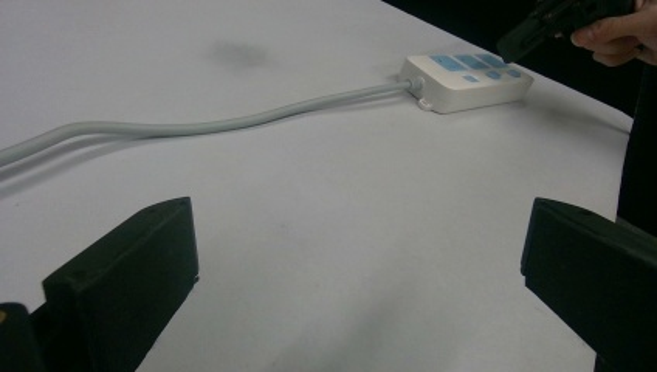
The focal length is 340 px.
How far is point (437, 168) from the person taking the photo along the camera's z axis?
10.47 inches

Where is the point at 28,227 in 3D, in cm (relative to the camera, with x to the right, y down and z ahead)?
(-14.0, 1.9, 15.6)

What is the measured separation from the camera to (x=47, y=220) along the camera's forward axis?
160 millimetres

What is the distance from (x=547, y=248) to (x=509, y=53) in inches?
12.87

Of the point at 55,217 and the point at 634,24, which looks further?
the point at 634,24

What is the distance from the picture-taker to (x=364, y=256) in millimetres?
188

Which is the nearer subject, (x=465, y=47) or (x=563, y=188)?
(x=563, y=188)

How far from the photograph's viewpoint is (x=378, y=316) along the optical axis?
16.4 cm

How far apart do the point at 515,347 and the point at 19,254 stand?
0.236 m

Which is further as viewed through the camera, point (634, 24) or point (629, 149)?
point (629, 149)

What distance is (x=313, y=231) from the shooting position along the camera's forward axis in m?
0.192

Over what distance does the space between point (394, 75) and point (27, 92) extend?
1.049 feet

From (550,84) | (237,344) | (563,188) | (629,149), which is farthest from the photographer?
(550,84)

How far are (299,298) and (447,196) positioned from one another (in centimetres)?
13.7

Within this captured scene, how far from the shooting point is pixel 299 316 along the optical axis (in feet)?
0.508

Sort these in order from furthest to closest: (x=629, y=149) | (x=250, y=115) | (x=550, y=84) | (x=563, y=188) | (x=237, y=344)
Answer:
(x=550, y=84)
(x=629, y=149)
(x=563, y=188)
(x=250, y=115)
(x=237, y=344)

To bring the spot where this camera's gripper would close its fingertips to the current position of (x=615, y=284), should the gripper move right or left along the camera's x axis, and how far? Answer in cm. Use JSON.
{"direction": "right", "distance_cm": 4.7}

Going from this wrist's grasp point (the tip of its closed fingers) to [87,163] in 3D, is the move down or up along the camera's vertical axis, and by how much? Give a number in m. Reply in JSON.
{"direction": "up", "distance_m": 0.020}

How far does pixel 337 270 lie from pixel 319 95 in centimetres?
18.1

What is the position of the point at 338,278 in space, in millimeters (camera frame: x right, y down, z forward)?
(5, 48, 175)

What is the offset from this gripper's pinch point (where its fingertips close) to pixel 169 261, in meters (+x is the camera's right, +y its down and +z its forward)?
(-0.044, 0.009, -0.042)

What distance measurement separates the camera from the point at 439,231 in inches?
8.48

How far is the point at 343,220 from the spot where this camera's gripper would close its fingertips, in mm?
91

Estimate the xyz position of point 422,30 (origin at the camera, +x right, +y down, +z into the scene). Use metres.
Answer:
(0.146, -0.243, 0.521)

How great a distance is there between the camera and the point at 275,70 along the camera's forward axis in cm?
31.8

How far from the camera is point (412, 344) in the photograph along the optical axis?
6.20 inches

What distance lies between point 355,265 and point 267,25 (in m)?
0.322
